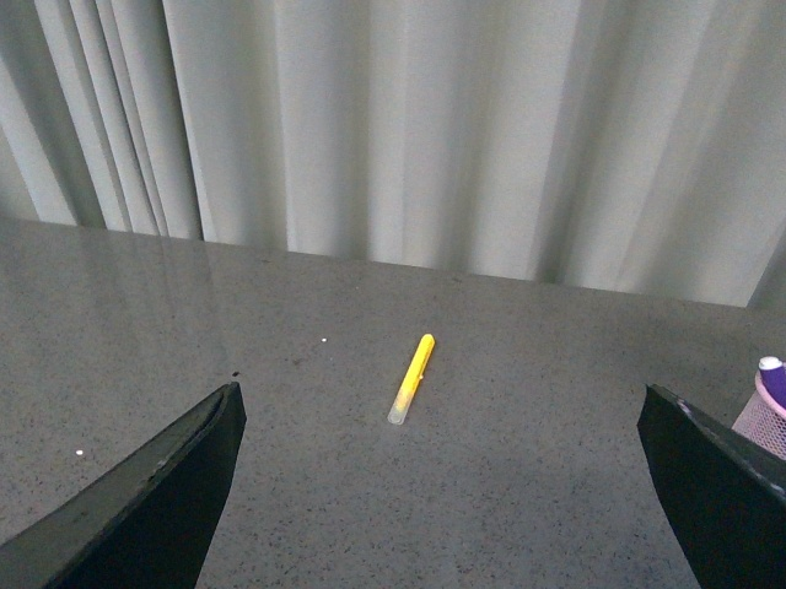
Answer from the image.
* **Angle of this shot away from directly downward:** 60°
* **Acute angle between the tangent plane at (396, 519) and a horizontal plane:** 0°
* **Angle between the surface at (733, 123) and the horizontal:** 84°
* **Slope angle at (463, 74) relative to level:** 86°
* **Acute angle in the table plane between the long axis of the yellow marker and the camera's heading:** 16°
